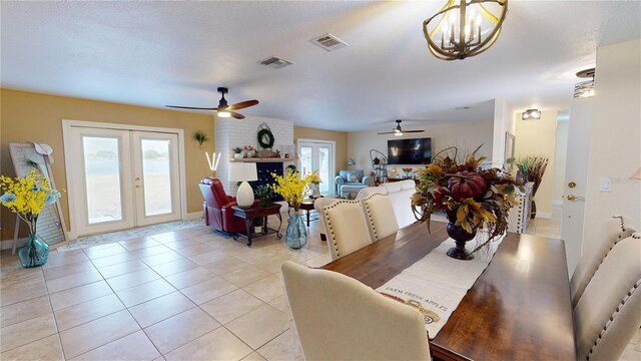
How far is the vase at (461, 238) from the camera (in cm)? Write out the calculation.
Endpoints: (454, 211), (455, 259)
Actual size ≈ 27.8 cm
Apparent size = sqrt((455 - 454)^2 + (259 - 211)^2) = 48 px
Focal length ≈ 280 px
Depth = focal length * actual size / apparent size = 280 * 27.8 / 48 = 162.2 cm
